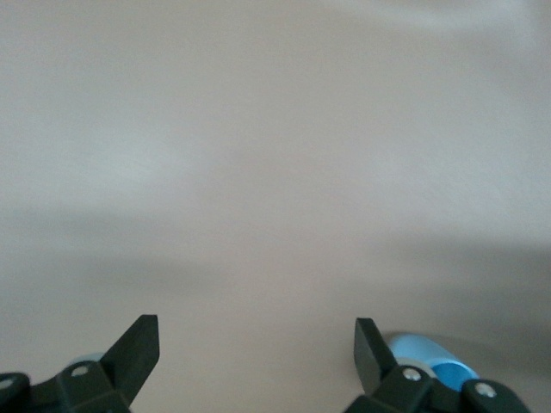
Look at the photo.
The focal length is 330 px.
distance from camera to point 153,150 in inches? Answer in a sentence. The depth of point 153,150 is 17.8 inches.
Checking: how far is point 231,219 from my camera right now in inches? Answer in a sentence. The z-distance from the camera to point 231,219 is 17.8 inches.
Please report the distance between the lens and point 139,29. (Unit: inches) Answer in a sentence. The z-distance from the camera to point 139,29 is 17.6 inches.
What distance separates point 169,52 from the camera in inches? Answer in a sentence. The distance between the lens and point 169,52 is 17.6 inches.
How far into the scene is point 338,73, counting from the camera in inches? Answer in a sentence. The z-distance from the camera to point 338,73 is 17.3 inches.
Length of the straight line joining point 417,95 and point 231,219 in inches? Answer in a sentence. Point 231,219 lies at a distance from point 417,95 of about 11.7 inches.
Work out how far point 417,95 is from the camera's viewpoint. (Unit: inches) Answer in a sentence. Point 417,95 is at a depth of 17.2 inches.
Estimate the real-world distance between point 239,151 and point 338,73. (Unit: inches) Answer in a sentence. Taking depth into account, point 239,151 and point 338,73 are 6.6 inches apart.
